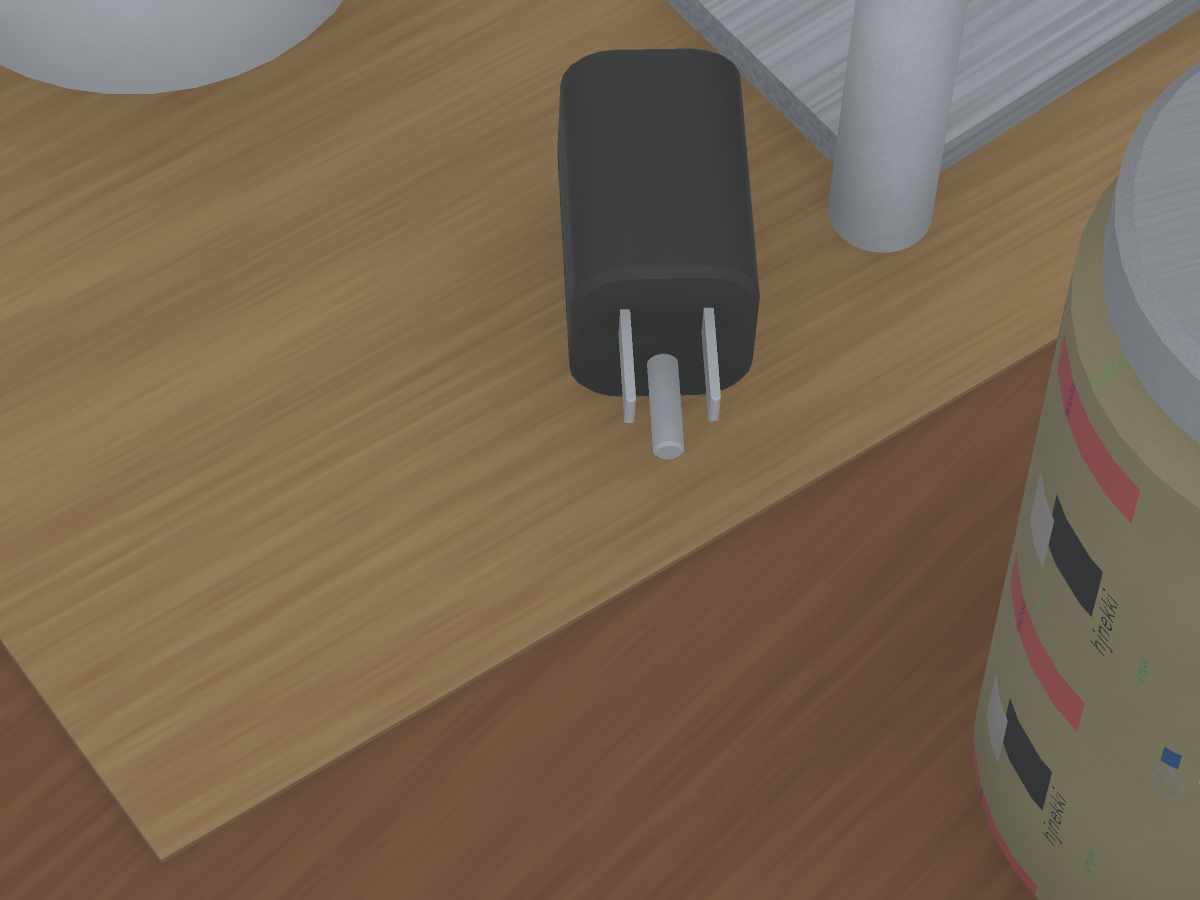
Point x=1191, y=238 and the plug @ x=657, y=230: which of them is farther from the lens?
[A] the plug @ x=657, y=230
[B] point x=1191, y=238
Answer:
[A] the plug @ x=657, y=230
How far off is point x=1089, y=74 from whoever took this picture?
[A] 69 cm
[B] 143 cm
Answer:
[A] 69 cm
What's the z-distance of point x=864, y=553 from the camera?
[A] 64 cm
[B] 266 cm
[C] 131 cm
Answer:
[A] 64 cm
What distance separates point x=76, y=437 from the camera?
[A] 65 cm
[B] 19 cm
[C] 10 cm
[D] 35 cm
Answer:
[A] 65 cm
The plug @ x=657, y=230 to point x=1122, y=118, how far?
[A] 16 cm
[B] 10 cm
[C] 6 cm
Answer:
[B] 10 cm
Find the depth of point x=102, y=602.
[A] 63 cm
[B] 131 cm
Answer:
[A] 63 cm
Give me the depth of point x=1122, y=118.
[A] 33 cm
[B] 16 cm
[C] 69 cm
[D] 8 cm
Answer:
[C] 69 cm
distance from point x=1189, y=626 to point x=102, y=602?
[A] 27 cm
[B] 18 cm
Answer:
[B] 18 cm
